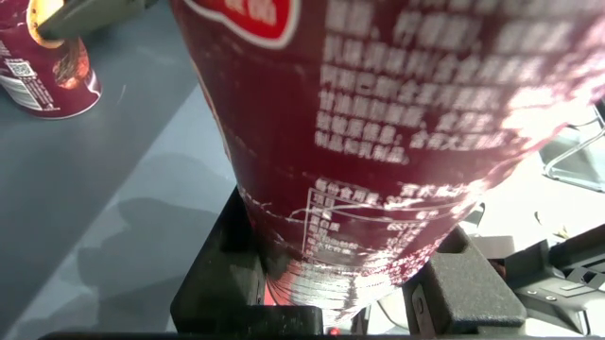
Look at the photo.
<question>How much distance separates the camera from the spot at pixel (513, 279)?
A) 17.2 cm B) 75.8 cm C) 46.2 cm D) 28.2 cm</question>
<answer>D</answer>
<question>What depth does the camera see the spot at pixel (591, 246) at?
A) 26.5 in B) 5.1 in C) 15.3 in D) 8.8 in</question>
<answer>D</answer>
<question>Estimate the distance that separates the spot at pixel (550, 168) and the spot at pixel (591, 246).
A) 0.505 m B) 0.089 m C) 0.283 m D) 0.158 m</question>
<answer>A</answer>
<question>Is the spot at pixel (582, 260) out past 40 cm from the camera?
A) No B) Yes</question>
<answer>A</answer>
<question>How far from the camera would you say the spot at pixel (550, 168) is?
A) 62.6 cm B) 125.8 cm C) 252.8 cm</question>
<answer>A</answer>
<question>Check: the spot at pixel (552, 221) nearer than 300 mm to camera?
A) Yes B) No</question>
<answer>B</answer>
